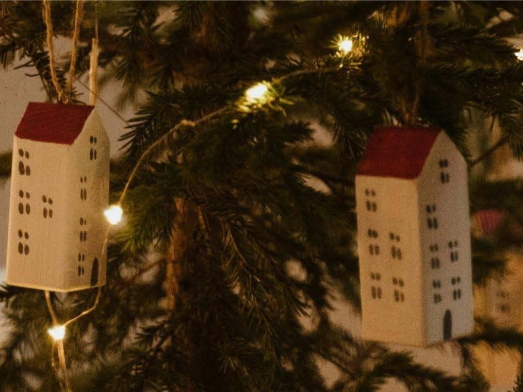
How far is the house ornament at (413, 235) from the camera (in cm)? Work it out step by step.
Edge pixels: (409, 127), (417, 346)
True size ≈ 9.0 cm
Size in pixels = √((417 - 409)² + (346 - 127)²) = 219 px
Focal length ≈ 1900 px
Depth = focal length · true size / size in pixels = 1900 · 9.0 / 219 = 78.1 cm
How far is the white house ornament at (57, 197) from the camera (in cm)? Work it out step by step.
Edge pixels: (63, 104), (56, 292)
True size ≈ 8.1 cm
Size in pixels = √((63 - 56)² + (292 - 104)²) = 188 px
Depth = focal length · true size / size in pixels = 1900 · 8.1 / 188 = 81.9 cm
